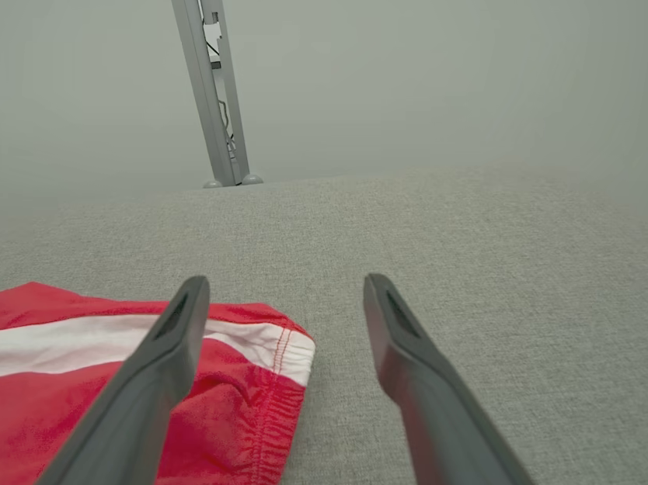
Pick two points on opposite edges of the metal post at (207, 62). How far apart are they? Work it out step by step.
Physical size: about 7.1 cm
Opposite edges: (187, 67), (231, 58)
Apparent size = sqrt((231 - 187)^2 + (67 - 58)^2) = 45 px
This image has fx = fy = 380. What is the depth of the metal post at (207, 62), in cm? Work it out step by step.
Distance = focal length * physical size / apparent size = 380 * 7.1 / 45 = 60.0 cm
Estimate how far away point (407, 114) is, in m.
0.65
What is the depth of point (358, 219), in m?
0.33
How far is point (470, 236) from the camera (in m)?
0.29
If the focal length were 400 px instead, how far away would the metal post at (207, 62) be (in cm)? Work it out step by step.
Distance = focal length * physical size / apparent size = 400 * 7.1 / 45 = 63.1 cm
